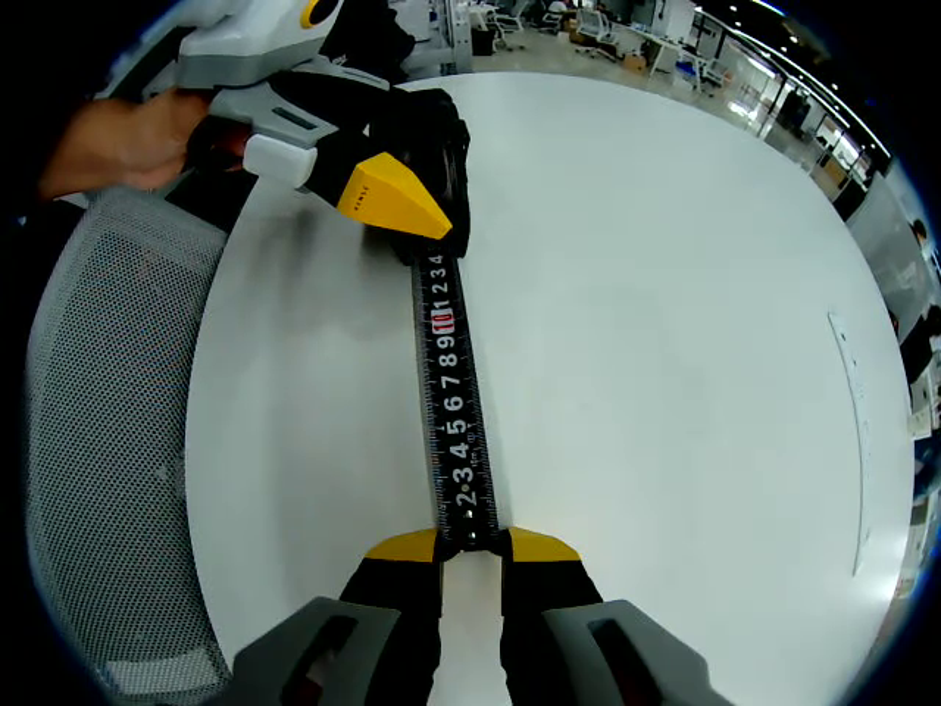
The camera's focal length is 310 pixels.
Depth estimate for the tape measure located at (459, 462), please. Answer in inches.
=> 4.4
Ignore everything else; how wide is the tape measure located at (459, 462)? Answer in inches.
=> 0.9
